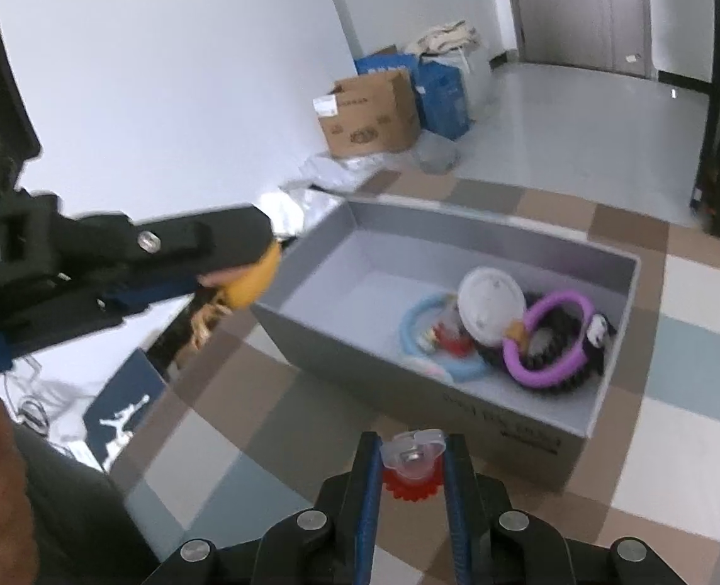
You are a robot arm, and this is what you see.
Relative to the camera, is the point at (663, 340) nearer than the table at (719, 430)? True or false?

False.

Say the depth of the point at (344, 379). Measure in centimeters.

19.4 cm.

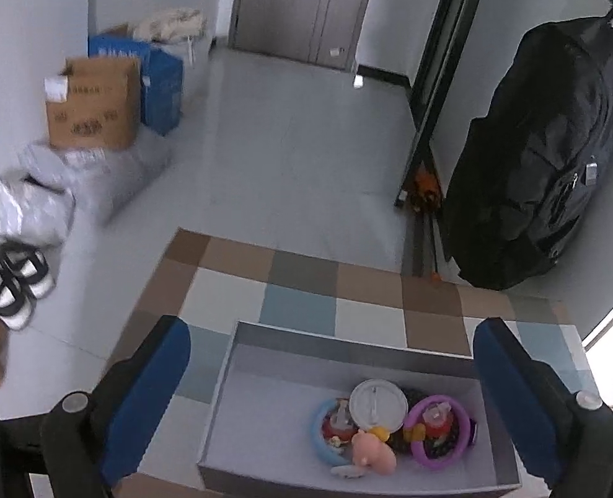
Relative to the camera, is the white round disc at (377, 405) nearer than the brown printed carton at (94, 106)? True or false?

True.

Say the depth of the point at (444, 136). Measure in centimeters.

124.8 cm.

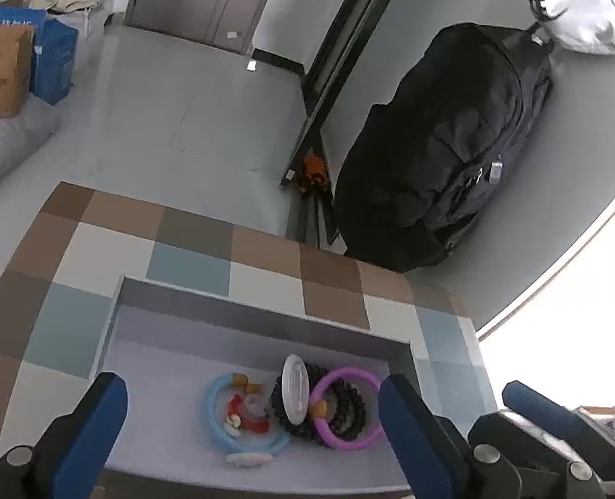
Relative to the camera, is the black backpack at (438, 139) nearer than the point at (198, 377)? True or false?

False.

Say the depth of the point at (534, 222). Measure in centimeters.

43.8 cm.

